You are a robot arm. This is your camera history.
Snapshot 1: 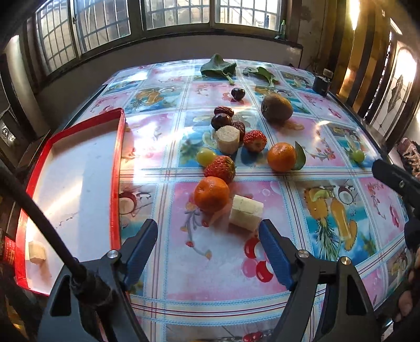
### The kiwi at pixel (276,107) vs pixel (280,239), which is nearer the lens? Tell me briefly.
Pixel (280,239) is closer.

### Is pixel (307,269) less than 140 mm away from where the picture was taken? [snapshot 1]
yes

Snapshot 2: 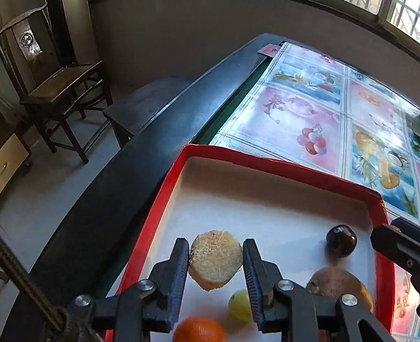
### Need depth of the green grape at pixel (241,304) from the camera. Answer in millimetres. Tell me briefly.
The depth is 114 mm.

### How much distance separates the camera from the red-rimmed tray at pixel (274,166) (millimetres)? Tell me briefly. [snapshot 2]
Approximately 178 mm.

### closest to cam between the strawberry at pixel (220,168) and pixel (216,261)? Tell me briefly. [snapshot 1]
Should be pixel (216,261).

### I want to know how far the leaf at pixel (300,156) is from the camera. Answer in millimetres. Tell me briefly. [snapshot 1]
It's about 170 mm away.

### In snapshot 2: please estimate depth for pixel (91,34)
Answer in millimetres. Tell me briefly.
Pixel (91,34) sits about 1177 mm away.

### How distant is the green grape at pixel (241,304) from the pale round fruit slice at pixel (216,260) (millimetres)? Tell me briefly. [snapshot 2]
I get 41 mm.

